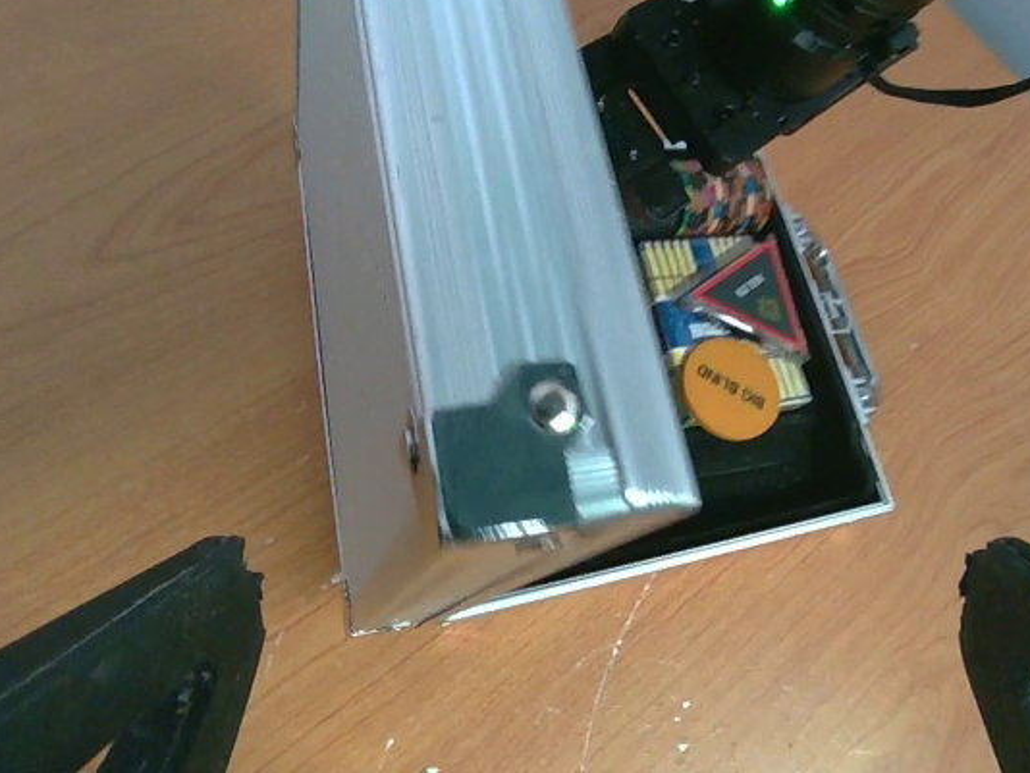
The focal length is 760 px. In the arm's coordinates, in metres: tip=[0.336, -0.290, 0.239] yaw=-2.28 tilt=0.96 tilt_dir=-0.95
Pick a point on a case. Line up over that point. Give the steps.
Case: pixel (515, 463)
Going straight down, the gripper lands at: (423, 666)
Error right in the picture ≈ -0.016 m, ignoring height (the point only appears right of the landing spot because of the viewpoint)
Error up in the picture ≈ 0.010 m
Picture right, in the arm's axes = (cos(yaw), sin(yaw)) = (cos(-2.28), sin(-2.28)) = (-0.651, -0.759)
Picture up, in the arm's axes = (-sin(yaw), cos(yaw)) = (0.759, -0.651)
Move = error right * picture right + error up * picture up = -0.016 * (-0.651, -0.759) + 0.010 * (0.759, -0.651) = (0.018, 0.006) m
Target = tip + move = (0.336, -0.290) + (0.018, 0.006) = (0.354, -0.284) m
Distance to move = sqrt(0.018^2 + 0.006^2) = 0.019 m
Already lined up (within 0.02 m)? 0.019 < 0.02, so yes
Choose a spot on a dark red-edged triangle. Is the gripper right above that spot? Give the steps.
Dark red-edged triangle: pixel (751, 292)
Going straight down, the gripper lands at: (423, 666)
Error right in the picture ≈ 0.132 m
Error up in the picture ≈ 0.164 m
Picture right, in the arm's axes = (cos(yaw), sin(yaw)) = (cos(-2.28), sin(-2.28)) = (-0.651, -0.759)
Picture up, in the arm's axes = (-sin(yaw), cos(yaw)) = (0.759, -0.651)
Move = error right * picture right + error up * picture up = 0.132 * (-0.651, -0.759) + 0.164 * (0.759, -0.651) = (0.039, -0.207) m
Target = tip + move = (0.336, -0.290) + (0.039, -0.207) = (0.375, -0.497) m
Distance to move = sqrt(0.039^2 + (-0.207)^2) = 0.211 m
Lined up (within 0.02 m)? 0.211 >= 0.02, so no
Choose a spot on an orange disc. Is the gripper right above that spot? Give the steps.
Orange disc: pixel (730, 386)
Going straight down, the gripper lands at: (423, 666)
Error right in the picture ≈ 0.120 m
Error up in the picture ≈ 0.116 m
Picture right, in the arm's axes = (cos(yaw), sin(yaw)) = (cos(-2.28), sin(-2.28)) = (-0.651, -0.759)
Picture up, in the arm's axes = (-sin(yaw), cos(yaw)) = (0.759, -0.651)
Move = error right * picture right + error up * picture up = 0.120 * (-0.651, -0.759) + 0.116 * (0.759, -0.651) = (0.010, -0.167) m
Target = tip + move = (0.336, -0.290) + (0.010, -0.167) = (0.346, -0.457) m
Distance to move = sqrt(0.010^2 + (-0.167)^2) = 0.167 m
Lined up (within 0.02 m)? 0.167 >= 0.02, so no
